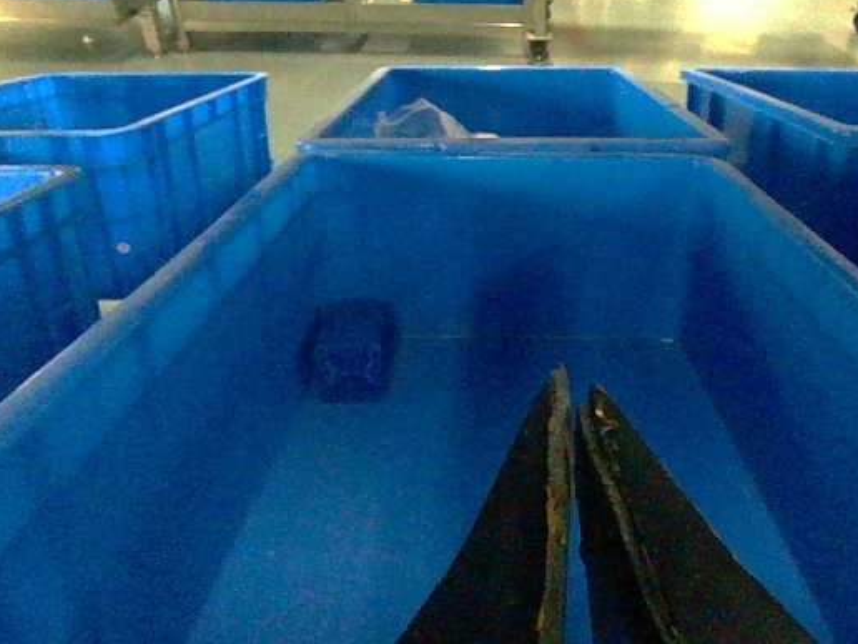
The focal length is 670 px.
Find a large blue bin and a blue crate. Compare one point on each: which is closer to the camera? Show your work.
Large blue bin: pixel (802, 128), depth ~ 59.8 cm
Blue crate: pixel (609, 99), depth ~ 94.5 cm
Depths: 59.8 < 94.5
Answer: large blue bin
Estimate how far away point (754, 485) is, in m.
0.401
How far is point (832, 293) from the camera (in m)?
0.313
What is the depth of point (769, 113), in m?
0.669
